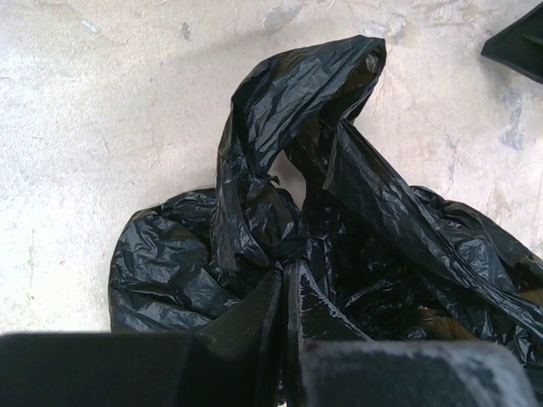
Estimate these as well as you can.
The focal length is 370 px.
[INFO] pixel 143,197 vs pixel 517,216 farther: Pixel 517,216
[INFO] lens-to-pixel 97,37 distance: 22.5cm
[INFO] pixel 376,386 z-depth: 3.0cm
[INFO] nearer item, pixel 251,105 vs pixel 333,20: Pixel 251,105
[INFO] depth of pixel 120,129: 23.1cm
